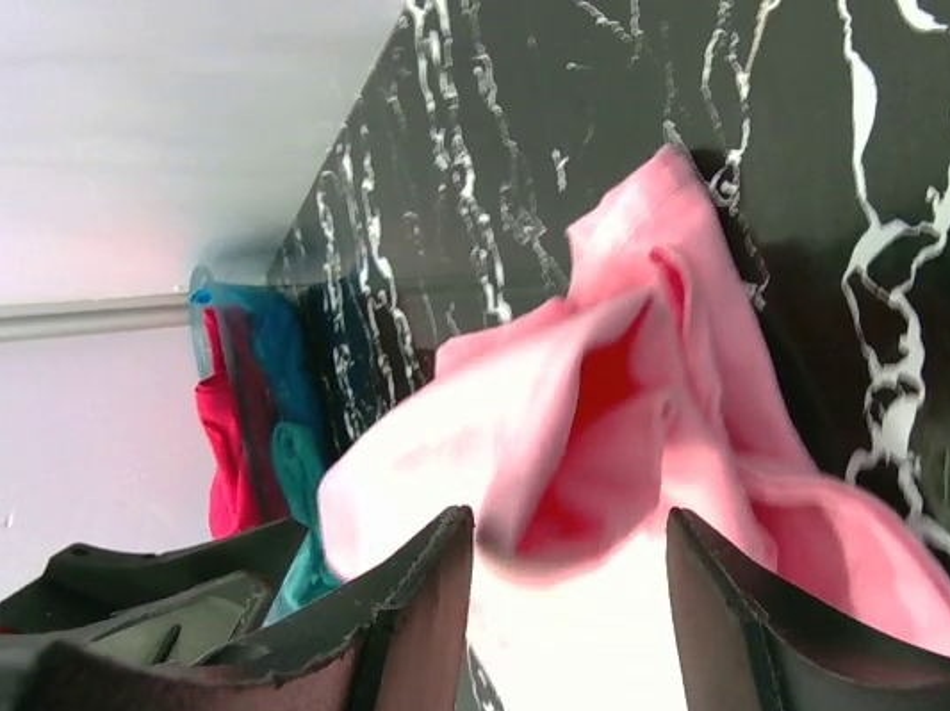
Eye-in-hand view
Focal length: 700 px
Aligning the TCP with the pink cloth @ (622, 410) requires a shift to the right.
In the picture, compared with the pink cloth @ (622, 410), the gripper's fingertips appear lower.
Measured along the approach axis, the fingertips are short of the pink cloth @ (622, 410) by 4 centimetres.
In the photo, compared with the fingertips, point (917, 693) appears lower.
